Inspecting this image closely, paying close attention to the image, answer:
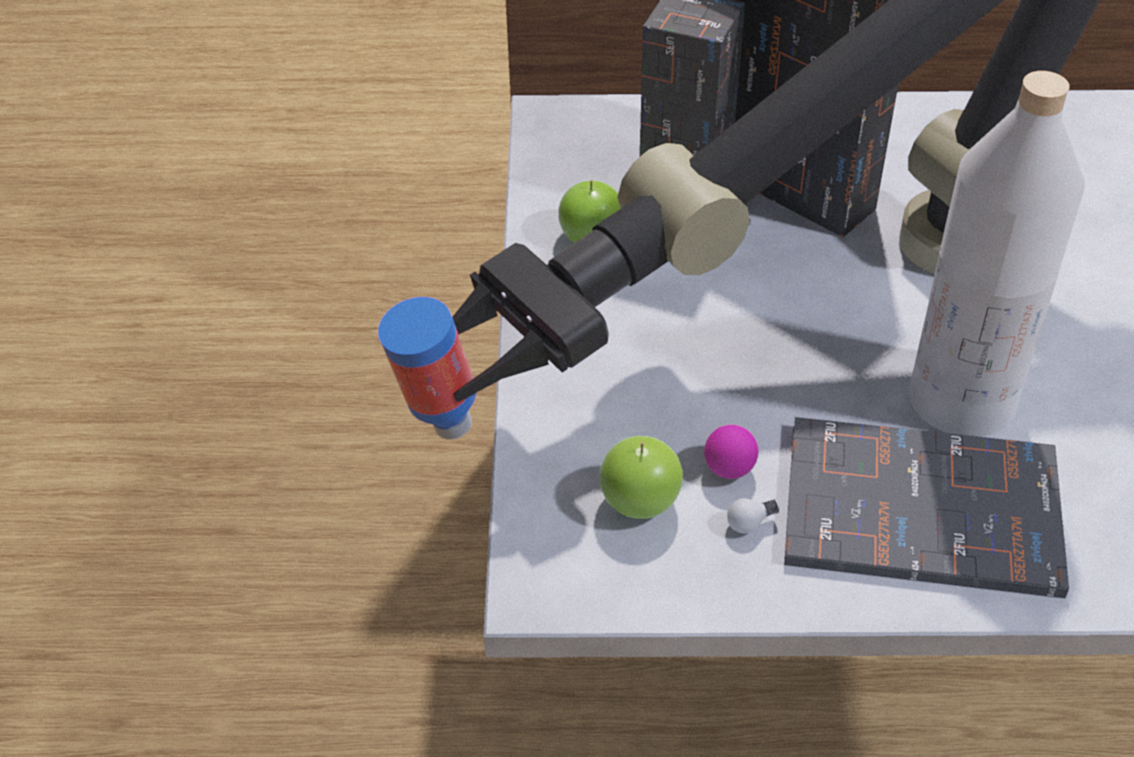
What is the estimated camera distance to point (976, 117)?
1.23 metres

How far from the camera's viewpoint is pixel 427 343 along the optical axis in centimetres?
103.1

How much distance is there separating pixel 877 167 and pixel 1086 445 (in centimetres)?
32.3

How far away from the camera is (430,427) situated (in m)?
2.06

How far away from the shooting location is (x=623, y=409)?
120.5 cm

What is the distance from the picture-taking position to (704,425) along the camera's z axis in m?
1.19

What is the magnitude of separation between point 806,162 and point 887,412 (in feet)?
0.87

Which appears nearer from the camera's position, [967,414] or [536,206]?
[967,414]

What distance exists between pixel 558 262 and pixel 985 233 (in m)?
0.31

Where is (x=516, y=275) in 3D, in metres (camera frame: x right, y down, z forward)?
(-0.038, -0.079, 1.115)

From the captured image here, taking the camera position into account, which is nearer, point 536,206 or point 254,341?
point 536,206

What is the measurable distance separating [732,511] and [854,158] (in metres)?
0.37

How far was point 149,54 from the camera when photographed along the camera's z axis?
8.895ft

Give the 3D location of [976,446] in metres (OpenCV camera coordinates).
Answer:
(0.326, 0.054, 1.156)

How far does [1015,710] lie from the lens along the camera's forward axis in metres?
1.73

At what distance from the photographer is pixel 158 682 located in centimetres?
177.2
